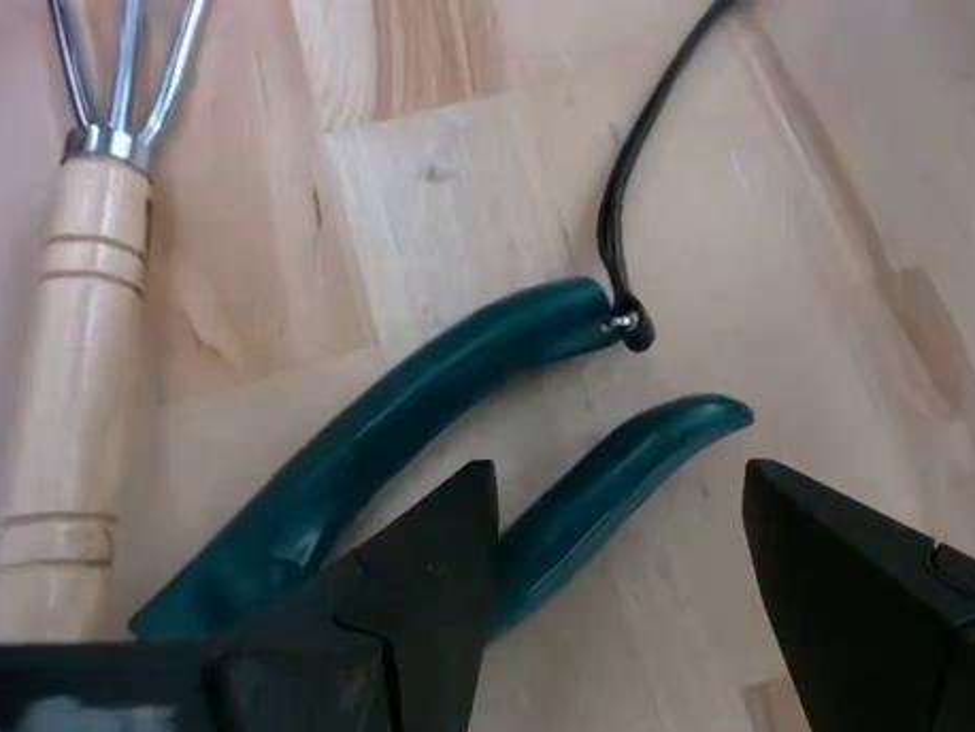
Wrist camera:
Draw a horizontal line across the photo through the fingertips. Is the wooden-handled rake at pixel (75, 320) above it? yes
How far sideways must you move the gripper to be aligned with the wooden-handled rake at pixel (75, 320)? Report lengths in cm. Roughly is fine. 10 cm left
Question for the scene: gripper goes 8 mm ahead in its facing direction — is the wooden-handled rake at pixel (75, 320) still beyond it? yes
